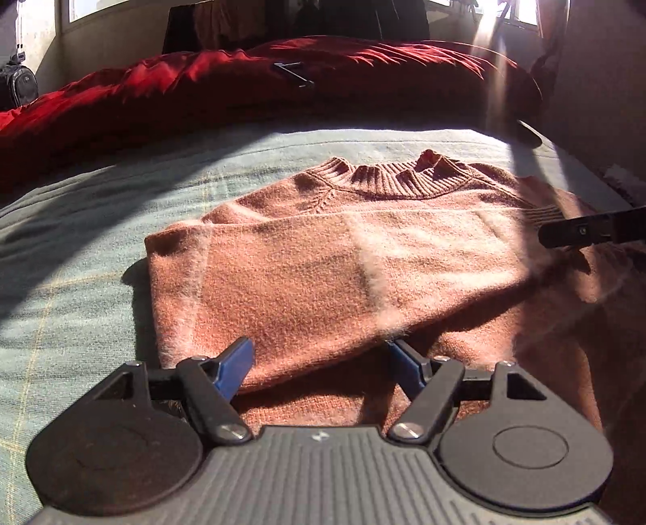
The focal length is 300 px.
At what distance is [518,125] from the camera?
2.161 ft

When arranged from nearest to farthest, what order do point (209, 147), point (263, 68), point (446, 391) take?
point (446, 391)
point (209, 147)
point (263, 68)

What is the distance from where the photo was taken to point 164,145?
0.41 m

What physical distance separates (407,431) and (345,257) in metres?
0.15

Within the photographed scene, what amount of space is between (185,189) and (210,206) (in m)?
0.06

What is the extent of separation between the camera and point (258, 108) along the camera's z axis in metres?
0.47

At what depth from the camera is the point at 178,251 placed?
20.9 cm

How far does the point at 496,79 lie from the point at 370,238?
0.74 metres

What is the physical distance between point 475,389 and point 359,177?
249 millimetres

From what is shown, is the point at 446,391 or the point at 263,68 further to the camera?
the point at 263,68

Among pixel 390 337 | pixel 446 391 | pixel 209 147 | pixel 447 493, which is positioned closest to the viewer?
pixel 447 493

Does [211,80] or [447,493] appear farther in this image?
[211,80]

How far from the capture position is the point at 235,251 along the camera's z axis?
0.21m

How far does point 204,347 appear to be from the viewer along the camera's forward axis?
0.492 feet

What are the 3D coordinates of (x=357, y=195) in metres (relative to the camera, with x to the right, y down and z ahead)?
(0.035, -0.073, 0.279)

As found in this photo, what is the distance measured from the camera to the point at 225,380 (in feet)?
0.33

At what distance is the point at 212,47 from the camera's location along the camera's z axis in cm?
111.3

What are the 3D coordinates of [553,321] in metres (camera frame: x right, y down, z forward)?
(0.171, 0.035, 0.171)

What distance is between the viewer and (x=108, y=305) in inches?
7.34

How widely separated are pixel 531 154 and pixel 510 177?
0.822ft

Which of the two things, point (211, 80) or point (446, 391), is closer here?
point (446, 391)

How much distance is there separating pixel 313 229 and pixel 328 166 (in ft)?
0.37

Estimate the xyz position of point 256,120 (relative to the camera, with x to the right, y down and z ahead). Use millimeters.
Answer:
(-111, -265, 469)
